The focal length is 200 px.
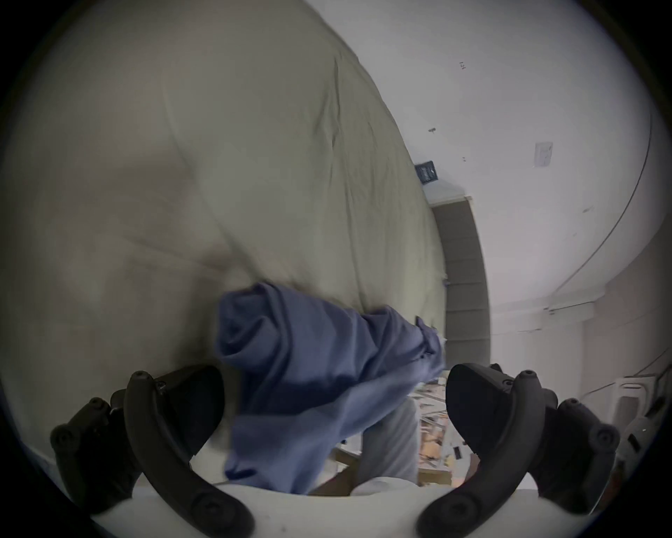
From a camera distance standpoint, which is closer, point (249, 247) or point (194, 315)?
point (194, 315)

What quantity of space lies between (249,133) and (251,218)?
6.6 cm

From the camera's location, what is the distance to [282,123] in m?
0.139

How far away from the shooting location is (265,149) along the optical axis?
0.124 m

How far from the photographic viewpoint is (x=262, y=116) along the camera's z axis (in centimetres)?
12.0

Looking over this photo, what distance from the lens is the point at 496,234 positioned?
155.1 cm

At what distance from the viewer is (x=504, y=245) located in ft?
5.467

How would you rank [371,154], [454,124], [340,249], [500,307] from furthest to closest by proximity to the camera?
[500,307] > [454,124] > [371,154] > [340,249]

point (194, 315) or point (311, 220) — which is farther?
point (311, 220)

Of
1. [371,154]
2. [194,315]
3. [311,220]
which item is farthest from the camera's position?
[371,154]

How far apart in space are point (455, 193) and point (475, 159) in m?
0.343

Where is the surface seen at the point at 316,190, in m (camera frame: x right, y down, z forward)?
(-0.018, -0.072, 0.170)

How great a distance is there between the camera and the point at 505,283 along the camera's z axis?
250.9 centimetres

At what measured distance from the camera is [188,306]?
0.074m

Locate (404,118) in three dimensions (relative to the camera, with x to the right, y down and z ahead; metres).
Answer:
(0.372, -0.819, 0.837)

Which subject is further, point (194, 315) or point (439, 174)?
point (439, 174)

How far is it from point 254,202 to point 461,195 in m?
1.606

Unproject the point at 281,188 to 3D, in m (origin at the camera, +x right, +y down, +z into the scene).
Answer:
(-0.040, -0.060, 0.136)

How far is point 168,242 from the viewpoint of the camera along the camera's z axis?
70 millimetres

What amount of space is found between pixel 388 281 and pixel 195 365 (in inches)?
10.99

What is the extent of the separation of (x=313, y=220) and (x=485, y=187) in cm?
158.0

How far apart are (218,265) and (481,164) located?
1513mm

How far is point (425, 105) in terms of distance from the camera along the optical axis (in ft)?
2.410
